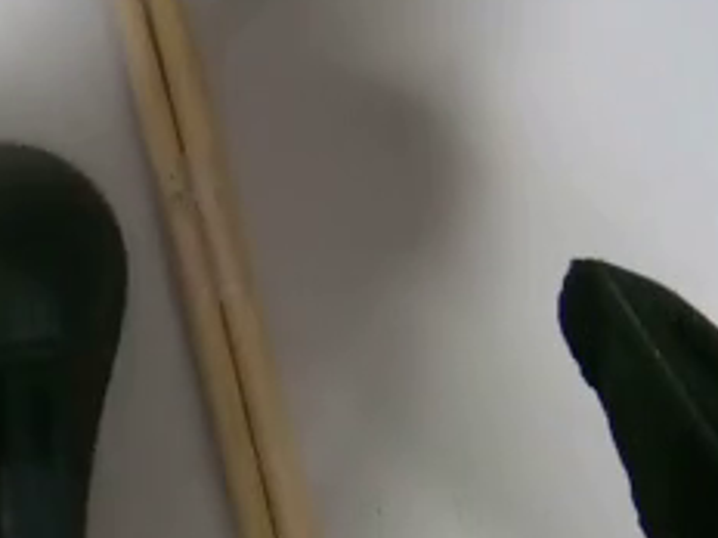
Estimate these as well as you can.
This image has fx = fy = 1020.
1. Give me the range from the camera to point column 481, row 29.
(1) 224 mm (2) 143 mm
(1)
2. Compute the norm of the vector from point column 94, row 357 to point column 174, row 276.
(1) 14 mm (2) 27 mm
(2)
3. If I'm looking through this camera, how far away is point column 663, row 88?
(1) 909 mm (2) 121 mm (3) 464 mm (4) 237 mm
(4)
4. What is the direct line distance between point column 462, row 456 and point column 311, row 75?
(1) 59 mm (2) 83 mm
(2)
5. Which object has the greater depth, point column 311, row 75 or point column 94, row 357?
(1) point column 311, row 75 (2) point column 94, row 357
(1)
